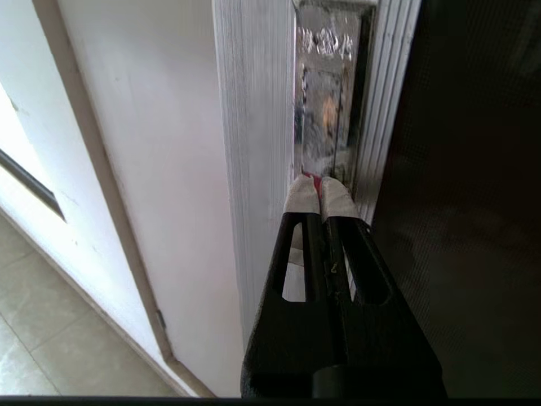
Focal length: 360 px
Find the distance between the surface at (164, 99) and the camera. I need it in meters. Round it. 0.5 meters
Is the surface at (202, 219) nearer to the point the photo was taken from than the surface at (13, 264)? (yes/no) Yes
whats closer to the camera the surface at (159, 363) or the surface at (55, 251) The surface at (159, 363)
